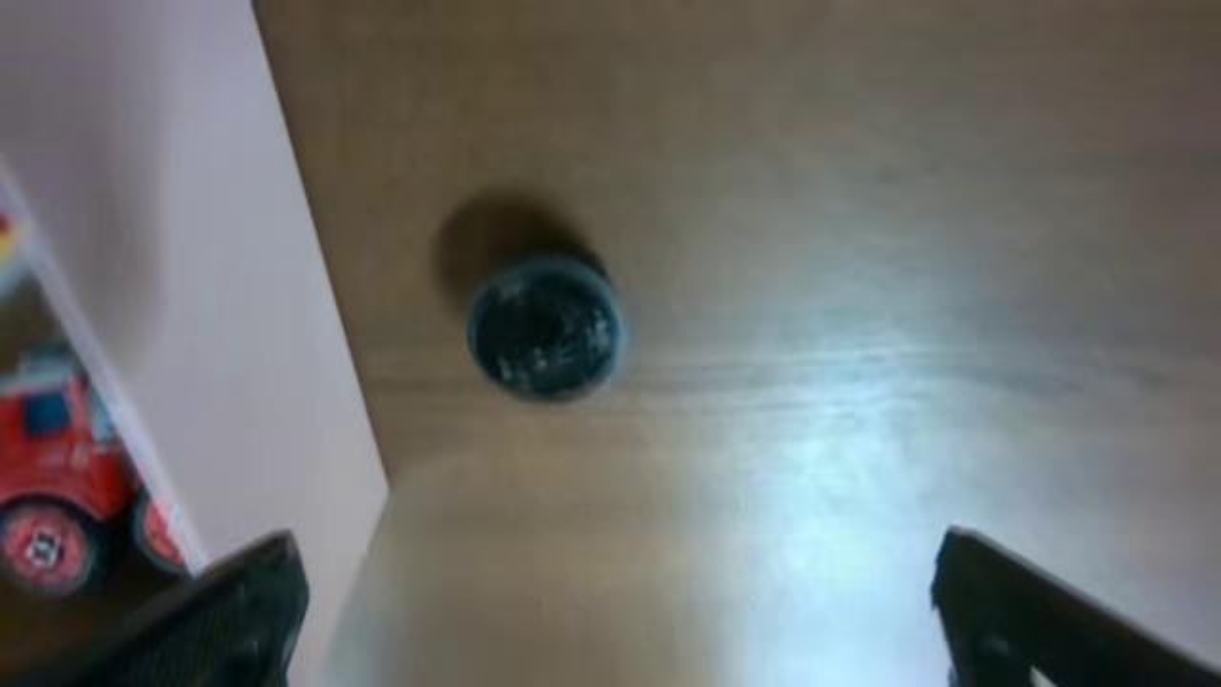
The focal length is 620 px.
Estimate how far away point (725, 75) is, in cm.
19.3
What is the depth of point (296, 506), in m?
0.18
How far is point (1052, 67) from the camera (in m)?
0.20
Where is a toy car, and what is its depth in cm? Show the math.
Location: (69, 489)
Edge pixels: (48, 348), (94, 580)
Span in the image = √((94 − 48)² + (580 − 348)²) = 237 px
Actual span ≈ 7.4 cm
Depth = focal length × actual span / span in the image = 620 × 7.4 / 237 = 19.4 cm
